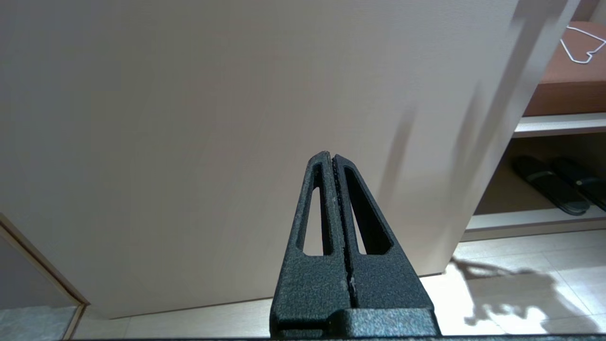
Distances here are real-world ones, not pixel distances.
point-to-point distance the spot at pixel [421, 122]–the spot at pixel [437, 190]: 0.193 m
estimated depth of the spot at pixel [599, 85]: 0.709 m
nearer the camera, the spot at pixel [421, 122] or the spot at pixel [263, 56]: the spot at pixel [263, 56]
